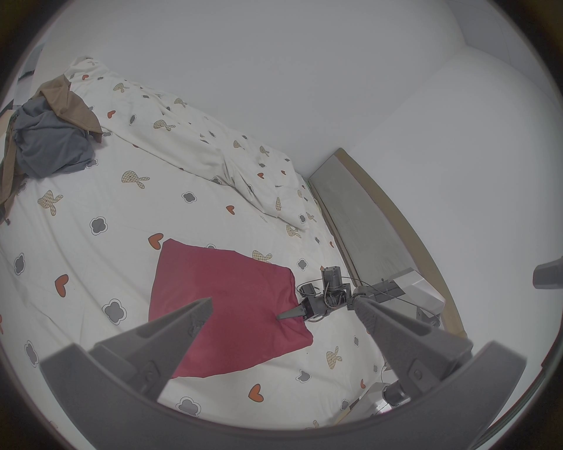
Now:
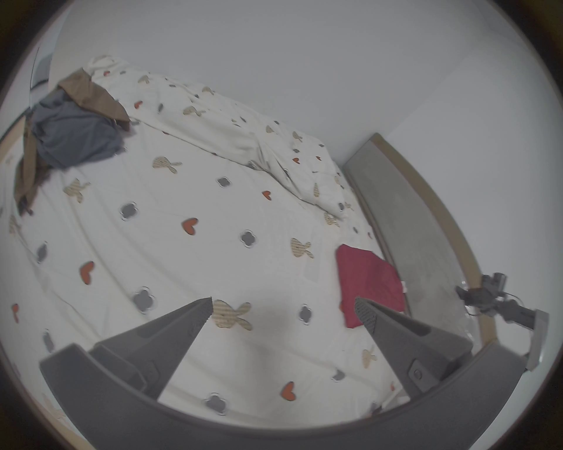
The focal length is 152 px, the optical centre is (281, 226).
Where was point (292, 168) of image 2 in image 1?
[255, 183]
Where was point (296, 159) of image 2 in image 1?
[260, 174]
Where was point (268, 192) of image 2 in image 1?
[232, 207]
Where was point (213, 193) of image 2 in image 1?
[178, 208]
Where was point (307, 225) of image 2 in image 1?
[269, 238]
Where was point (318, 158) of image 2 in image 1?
[283, 172]
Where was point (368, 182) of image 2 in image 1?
[331, 194]
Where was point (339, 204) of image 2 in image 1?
[300, 216]
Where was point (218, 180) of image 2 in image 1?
[184, 195]
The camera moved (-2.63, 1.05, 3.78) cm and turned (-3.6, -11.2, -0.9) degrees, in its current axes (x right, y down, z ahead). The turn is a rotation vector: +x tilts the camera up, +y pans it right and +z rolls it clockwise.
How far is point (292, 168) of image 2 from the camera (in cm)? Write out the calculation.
In image 1: (255, 183)
Lens distortion: small
With the camera's turn undone = (255, 183) rotated by (3.6, 11.2, 0.9) degrees = (286, 173)
Shift in x = 286 - 292 = -6 px, too small to triangulate
Depth by eye ~ 56.8 cm
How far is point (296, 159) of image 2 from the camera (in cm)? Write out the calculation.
In image 1: (260, 174)
Lens distortion: small
With the camera's turn undone = (260, 174) rotated by (3.6, 11.2, 0.9) degrees = (291, 163)
Shift in x = 291 - 296 = -5 px, too small to triangulate
Depth by eye ~ 66.2 cm
